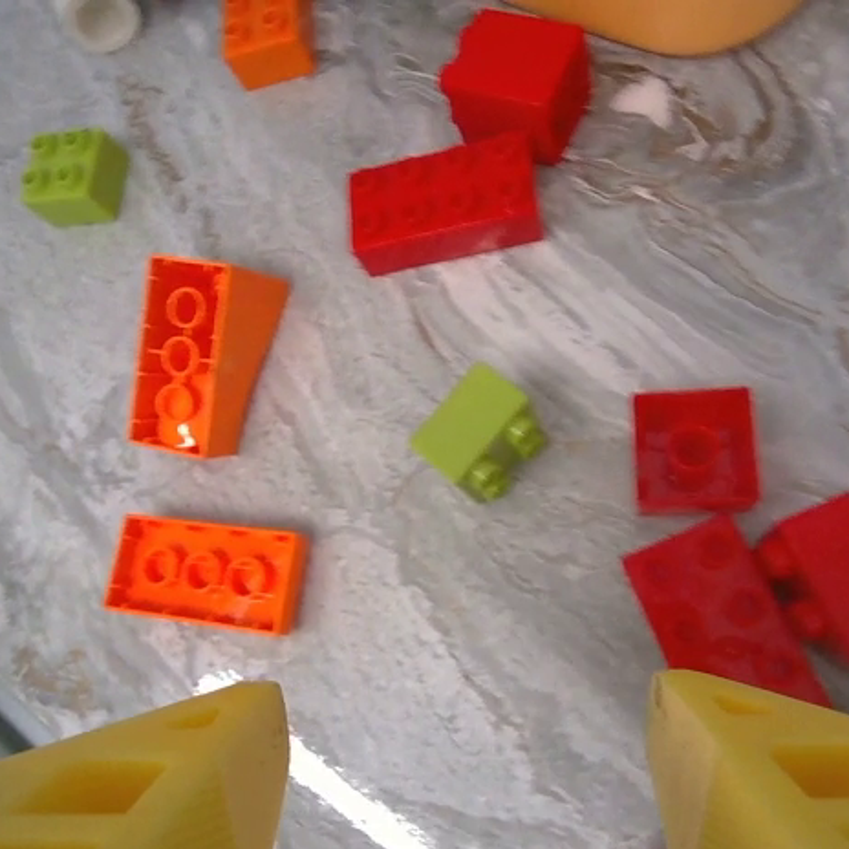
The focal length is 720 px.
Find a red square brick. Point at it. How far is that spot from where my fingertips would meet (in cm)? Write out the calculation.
Where the fingertips would meet: pixel (466, 710), depth ≈ 9.3 cm
Red square brick: pixel (696, 449), depth ≈ 19.2 cm
Ahead = object depth - fingertip depth = 19.2 - 9.3 = 9.9 cm
Right of the fingertips ≈ 6.3 cm
Down from the fingertips ≈ -3.3 cm
Total distance = √(ahead² + right² + down²) = √(9.9² + 6.3² + (-3.3)²) = 12.2 cm
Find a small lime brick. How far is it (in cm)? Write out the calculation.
Position in the image: (480, 430)
Edges: (447, 477), (520, 390)
Span in the image = √((520 - 447)² + (477 - 390)²) = 114 px
Actual span ≈ 3.1 cm
Distance = focal length × actual span / span in the image = 720 × 3.1 / 114 = 19.6 cm
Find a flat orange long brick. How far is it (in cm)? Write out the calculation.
Position in the image: (205, 573)
Edges: (199, 622), (213, 523)
Span in the image = √((213 - 199)² + (622 - 523)²) = 100 px
Actual span ≈ 3.2 cm
Distance = focal length × actual span / span in the image = 720 × 3.2 / 100 = 23.0 cm
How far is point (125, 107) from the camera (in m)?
0.309
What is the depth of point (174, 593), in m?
0.230
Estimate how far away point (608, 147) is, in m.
0.247
